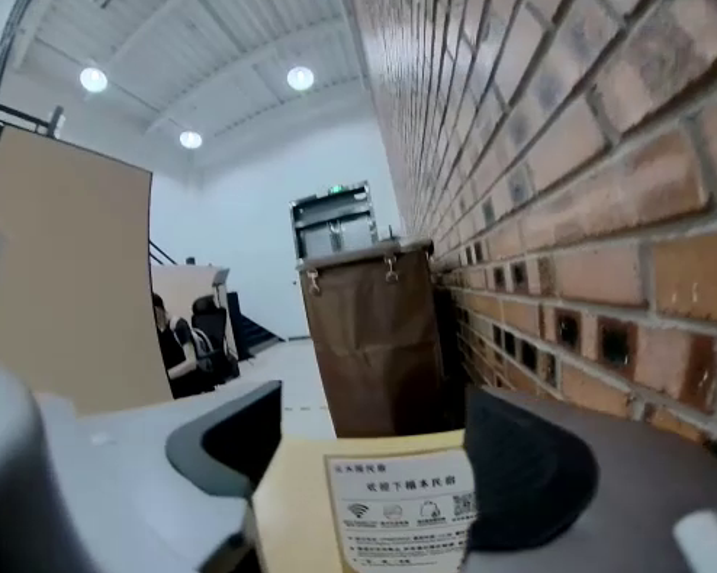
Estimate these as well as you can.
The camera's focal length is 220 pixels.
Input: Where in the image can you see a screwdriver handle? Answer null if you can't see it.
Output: null
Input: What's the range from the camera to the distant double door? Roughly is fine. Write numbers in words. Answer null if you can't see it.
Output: fifteen feet
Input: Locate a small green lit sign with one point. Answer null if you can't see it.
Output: (x=334, y=190)
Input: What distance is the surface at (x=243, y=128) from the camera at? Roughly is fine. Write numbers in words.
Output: sixteen feet
